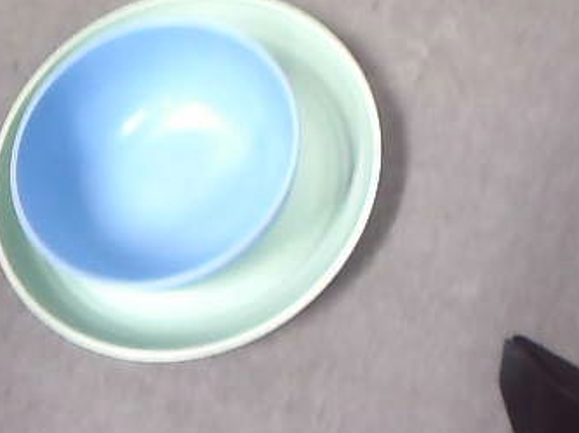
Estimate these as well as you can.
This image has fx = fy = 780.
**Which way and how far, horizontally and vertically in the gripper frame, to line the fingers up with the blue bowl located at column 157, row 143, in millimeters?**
30 left, 64 down

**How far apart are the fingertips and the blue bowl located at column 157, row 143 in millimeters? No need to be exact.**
302

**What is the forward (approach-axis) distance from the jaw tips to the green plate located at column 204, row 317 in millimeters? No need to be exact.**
219

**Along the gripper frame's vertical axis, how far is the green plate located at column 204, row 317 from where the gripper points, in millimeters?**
126 down

